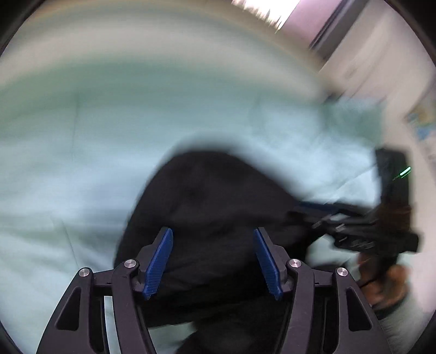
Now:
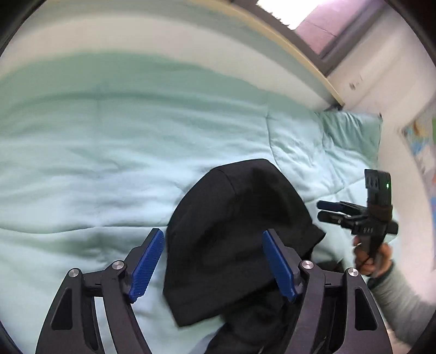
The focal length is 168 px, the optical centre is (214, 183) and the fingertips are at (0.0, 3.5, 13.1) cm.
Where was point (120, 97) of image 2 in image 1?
[98, 103]
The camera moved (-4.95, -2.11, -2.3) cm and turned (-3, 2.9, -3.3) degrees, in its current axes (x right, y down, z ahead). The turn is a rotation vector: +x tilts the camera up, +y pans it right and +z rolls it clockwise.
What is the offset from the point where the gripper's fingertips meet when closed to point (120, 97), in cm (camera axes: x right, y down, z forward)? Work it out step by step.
Match in image 1: (98, 103)
Lens distortion: too large to triangulate
Depth by eye ~ 23.1 cm
Right of the camera ~ -16.5 cm
Down from the camera ~ -14.9 cm
Offset = (right, down, depth) - fingertips = (-16.5, -14.9, 23.1) - (0.0, 3.5, 13.1) = (-16.5, -18.4, 10.0) cm
Would the fingertips close on that exact spot? no
